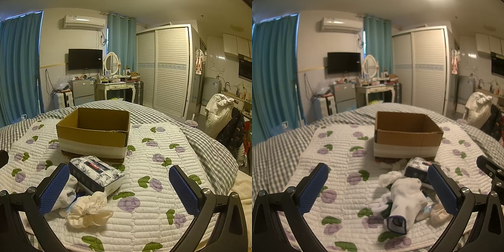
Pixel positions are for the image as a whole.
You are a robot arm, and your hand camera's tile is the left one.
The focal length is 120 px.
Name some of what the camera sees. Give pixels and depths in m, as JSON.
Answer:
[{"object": "floral tissue pack", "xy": [96, 174], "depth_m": 0.226}, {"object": "grey checked cover", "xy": [207, 139], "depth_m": 0.442}, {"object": "dressing table", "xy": [118, 87], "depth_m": 2.268}, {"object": "cream crumpled cloth", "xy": [88, 209], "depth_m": 0.151}]

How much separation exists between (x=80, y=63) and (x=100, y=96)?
2.580 ft

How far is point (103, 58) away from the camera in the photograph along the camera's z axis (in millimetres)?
2227

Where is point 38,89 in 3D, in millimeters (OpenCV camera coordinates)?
(-1575, -676, 1679)

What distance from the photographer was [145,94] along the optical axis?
285.6 cm

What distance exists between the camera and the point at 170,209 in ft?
0.704

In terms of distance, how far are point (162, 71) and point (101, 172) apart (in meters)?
2.558

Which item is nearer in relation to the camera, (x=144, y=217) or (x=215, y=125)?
(x=144, y=217)

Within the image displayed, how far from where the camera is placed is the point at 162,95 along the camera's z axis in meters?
2.495

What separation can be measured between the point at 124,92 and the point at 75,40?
5.347ft

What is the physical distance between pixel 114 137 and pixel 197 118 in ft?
9.375

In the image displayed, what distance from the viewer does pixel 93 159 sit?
0.277m

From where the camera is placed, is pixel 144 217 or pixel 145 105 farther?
pixel 145 105

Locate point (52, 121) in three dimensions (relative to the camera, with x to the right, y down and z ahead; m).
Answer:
(-0.380, -0.029, 0.536)

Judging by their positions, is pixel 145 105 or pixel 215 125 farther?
pixel 145 105

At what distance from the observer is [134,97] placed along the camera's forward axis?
2688mm

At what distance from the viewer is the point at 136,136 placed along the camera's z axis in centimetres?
50.1

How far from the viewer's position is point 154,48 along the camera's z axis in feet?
7.334
